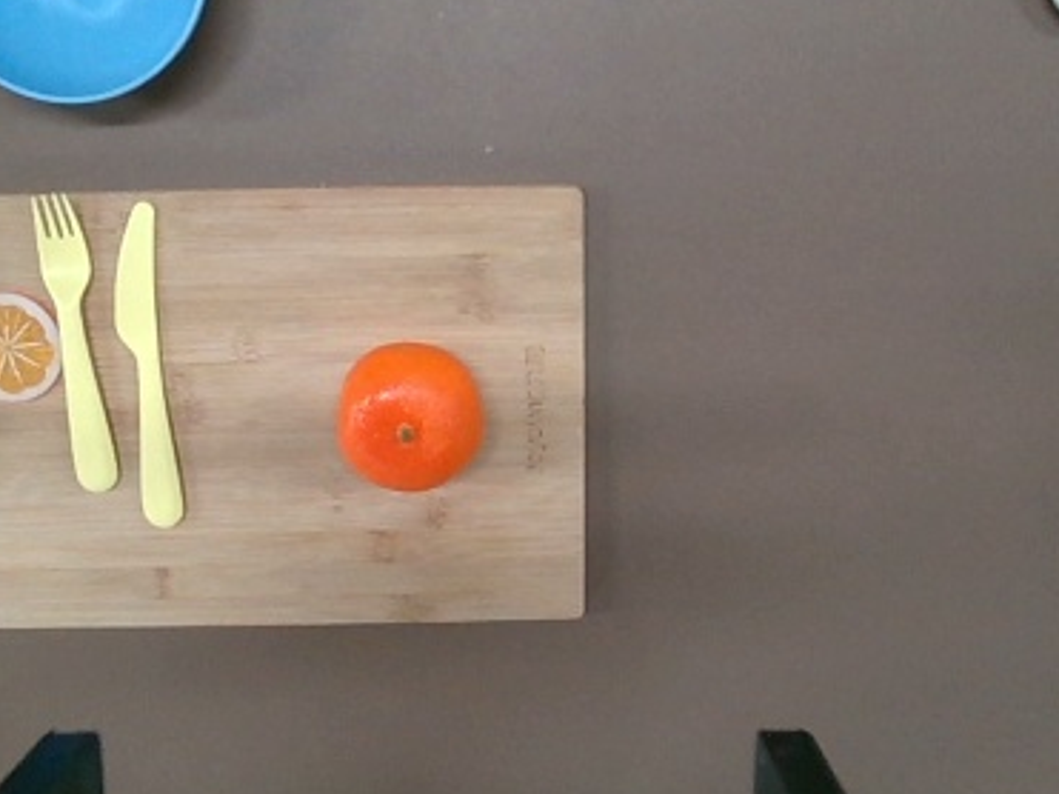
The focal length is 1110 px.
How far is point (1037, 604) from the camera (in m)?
0.63
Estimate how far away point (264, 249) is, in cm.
57.7
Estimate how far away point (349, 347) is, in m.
0.59
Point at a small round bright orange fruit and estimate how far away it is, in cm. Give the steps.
Pixel: (409, 426)
Edge pixels: (338, 416), (483, 416)
Apparent size = 483 - 338 = 145 px
Real size ≈ 7.2 cm
Depth = focal length * real size / apparent size = 1110 * 7.2 / 145 = 55.1 cm
